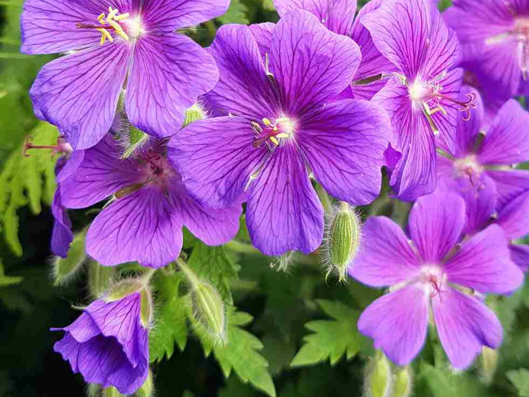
How far back from the lens is the seed pod located at <343, 240>, in centimeters? Just the number.
20.5
Report the depth value at the surface at <425, 171>. (in centimeters) Just the number.
20.4
how far away is the serrated green leaf located at <332, 336> from the camera in this shot
(in centimeters) Just the number.
23.8
